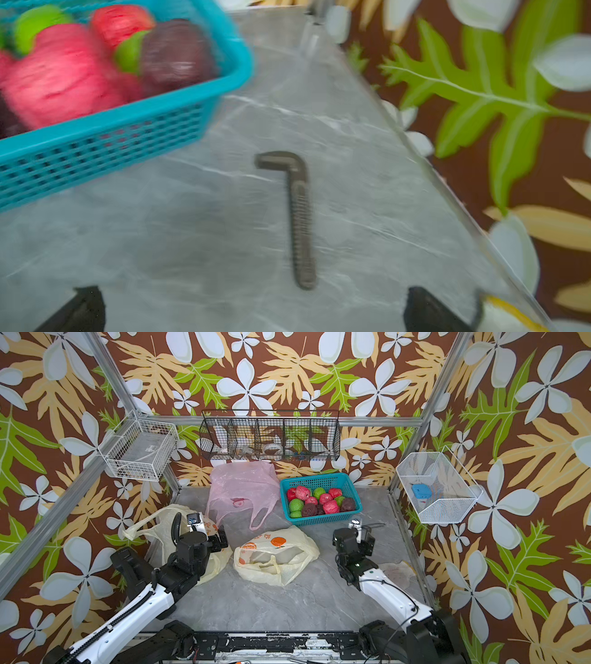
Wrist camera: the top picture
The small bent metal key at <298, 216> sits 0.19 meters from the gripper's fingertips.
